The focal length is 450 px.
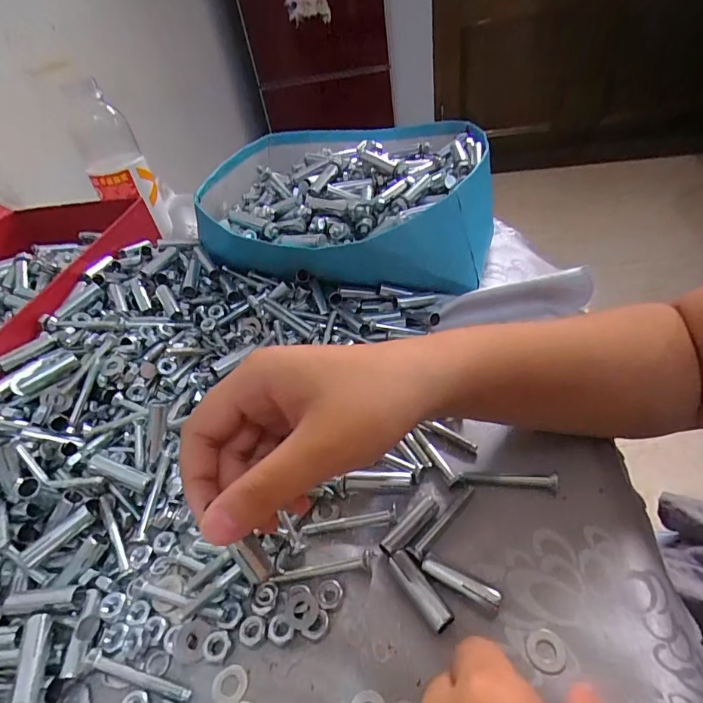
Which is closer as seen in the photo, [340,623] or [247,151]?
[340,623]

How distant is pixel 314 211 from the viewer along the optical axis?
381mm

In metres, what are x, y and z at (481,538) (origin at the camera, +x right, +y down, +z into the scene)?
(0.071, 0.101, 0.242)

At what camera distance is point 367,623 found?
219mm

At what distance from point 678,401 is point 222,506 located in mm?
259

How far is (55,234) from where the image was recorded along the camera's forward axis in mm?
532

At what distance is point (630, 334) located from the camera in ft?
0.85

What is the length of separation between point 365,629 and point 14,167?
2.367 ft

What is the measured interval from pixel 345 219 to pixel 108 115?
1.049 ft

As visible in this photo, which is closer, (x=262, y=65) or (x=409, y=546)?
(x=409, y=546)

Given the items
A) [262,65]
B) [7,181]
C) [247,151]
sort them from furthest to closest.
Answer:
[262,65]
[7,181]
[247,151]

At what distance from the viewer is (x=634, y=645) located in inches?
7.77

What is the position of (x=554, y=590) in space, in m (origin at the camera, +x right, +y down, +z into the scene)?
(0.100, 0.117, 0.219)

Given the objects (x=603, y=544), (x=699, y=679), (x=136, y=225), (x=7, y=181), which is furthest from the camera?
(x=7, y=181)

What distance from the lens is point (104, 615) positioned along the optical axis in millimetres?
230

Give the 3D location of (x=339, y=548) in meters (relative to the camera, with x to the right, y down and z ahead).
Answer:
(-0.007, 0.110, 0.248)

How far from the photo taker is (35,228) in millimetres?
525

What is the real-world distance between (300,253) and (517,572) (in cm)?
27.0

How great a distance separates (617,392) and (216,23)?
2017 millimetres

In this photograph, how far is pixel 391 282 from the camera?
0.39m

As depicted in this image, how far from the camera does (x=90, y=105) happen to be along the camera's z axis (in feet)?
1.56

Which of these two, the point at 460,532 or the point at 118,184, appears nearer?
the point at 460,532

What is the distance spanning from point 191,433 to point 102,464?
5.17 inches
